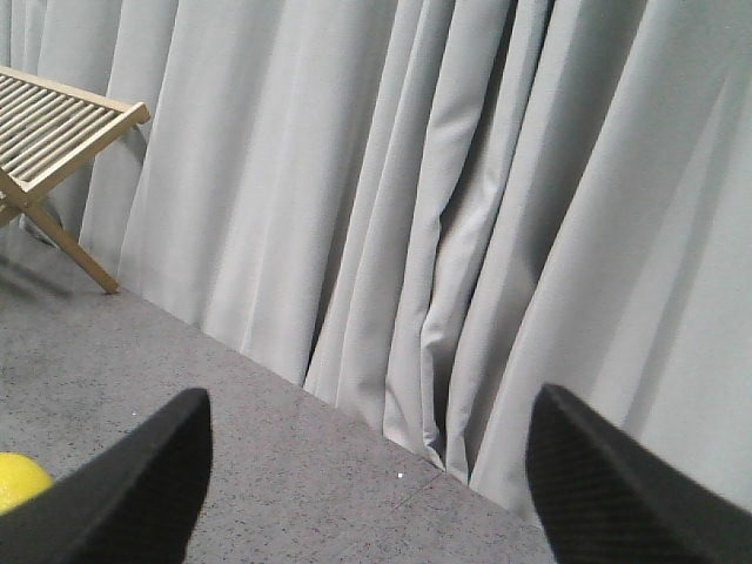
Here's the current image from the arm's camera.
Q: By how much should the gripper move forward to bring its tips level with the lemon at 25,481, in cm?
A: 16.8 cm.
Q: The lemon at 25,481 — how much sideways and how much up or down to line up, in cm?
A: 19.8 cm left, 15.5 cm down.
